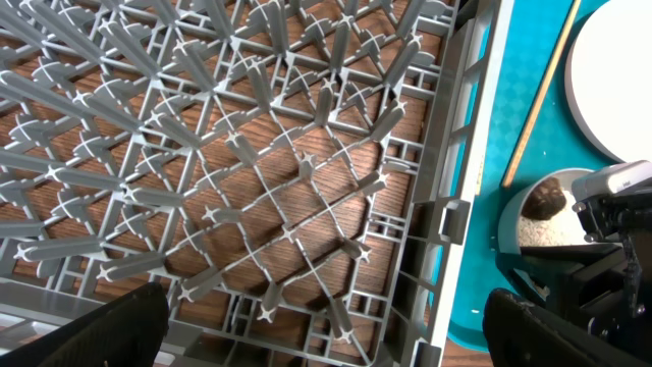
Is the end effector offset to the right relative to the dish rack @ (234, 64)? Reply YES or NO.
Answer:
YES
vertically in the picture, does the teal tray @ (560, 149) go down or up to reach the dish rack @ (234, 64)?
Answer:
up
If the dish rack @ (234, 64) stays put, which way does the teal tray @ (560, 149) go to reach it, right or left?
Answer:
left
